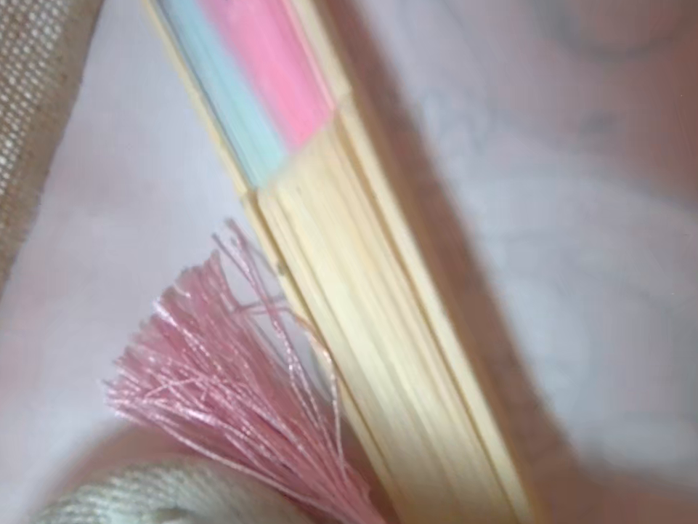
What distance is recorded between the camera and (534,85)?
10.6 centimetres

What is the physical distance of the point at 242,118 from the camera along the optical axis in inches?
4.10

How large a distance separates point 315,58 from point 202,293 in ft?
0.168

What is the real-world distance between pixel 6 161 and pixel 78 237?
2.2 centimetres

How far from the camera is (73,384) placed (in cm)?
10.3

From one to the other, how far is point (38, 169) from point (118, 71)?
0.099 ft

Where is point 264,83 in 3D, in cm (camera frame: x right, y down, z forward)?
(-1.8, -3.3, 10.2)

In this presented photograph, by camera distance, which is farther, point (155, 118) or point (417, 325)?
point (155, 118)

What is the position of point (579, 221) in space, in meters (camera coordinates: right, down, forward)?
(0.043, -0.006, 0.105)

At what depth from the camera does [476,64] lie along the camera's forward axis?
107mm

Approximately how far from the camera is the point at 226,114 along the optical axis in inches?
4.14

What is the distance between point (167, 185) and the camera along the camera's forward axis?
11.4 centimetres

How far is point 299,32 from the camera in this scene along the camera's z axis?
0.319 ft

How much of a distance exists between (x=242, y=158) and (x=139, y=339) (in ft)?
0.147

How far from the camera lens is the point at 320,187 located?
100 mm

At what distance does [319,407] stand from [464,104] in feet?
0.213

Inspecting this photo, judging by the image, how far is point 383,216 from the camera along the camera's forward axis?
0.096 meters

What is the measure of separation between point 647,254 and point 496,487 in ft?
0.165

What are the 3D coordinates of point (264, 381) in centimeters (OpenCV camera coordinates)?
(-1.9, 2.5, 10.6)

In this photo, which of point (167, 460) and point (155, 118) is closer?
point (167, 460)
